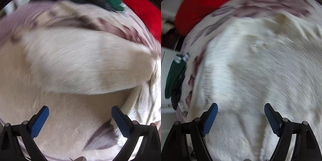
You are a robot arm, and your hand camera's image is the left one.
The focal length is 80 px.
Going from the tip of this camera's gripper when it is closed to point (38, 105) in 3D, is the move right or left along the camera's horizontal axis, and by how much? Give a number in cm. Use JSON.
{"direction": "left", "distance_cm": 8.2}

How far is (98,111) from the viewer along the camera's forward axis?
0.152 metres

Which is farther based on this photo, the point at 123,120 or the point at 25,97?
the point at 25,97

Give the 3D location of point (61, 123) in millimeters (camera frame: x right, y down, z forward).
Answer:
(-38, 87, 130)

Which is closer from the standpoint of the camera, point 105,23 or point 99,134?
point 99,134

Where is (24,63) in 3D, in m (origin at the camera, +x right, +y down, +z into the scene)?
(-0.137, -0.044, 0.144)

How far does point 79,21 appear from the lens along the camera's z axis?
0.588 feet

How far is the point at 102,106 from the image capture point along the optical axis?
15.5cm

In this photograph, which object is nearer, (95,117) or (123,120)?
(123,120)

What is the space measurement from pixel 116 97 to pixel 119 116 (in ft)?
0.318

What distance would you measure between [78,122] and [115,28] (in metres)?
0.326

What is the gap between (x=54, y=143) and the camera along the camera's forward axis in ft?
0.394

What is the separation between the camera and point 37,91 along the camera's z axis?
5.04 inches

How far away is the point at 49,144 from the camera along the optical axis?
117 millimetres

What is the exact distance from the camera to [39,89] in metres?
0.131

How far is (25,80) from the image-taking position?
0.448ft

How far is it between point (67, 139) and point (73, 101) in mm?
92

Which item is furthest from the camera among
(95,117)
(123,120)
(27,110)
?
(95,117)

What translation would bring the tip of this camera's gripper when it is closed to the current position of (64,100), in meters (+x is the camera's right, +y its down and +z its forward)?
(-0.029, -0.002, 0.008)

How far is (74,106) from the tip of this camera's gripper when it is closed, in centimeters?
2.0

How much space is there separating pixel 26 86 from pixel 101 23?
28.0cm

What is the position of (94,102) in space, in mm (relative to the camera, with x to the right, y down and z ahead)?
(29, 46, 152)

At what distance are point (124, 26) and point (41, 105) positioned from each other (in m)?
0.421

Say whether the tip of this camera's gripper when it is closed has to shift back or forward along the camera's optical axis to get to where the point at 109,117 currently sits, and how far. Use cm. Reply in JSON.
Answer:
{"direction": "forward", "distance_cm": 2.6}

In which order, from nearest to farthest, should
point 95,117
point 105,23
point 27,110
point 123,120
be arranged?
point 123,120 < point 27,110 < point 95,117 < point 105,23

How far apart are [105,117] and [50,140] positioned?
0.139m

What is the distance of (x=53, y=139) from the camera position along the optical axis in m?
0.121
